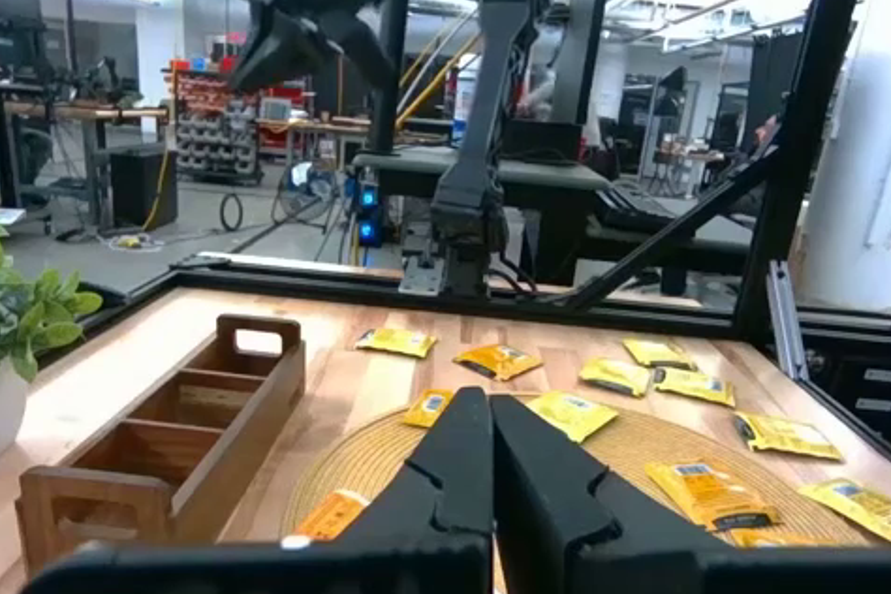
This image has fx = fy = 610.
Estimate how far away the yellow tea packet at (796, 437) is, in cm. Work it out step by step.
Actual size ≈ 8.0 cm
Opposite edges: (739, 429), (831, 443)
Size in the image = √((831 - 739)² + (443 - 429)²) = 93 px
Depth = focal length · actual size / size in the image = 610 · 8.0 / 93 = 52.5 cm
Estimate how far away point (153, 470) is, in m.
0.391
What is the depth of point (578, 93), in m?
1.141
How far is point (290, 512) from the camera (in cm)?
40.2
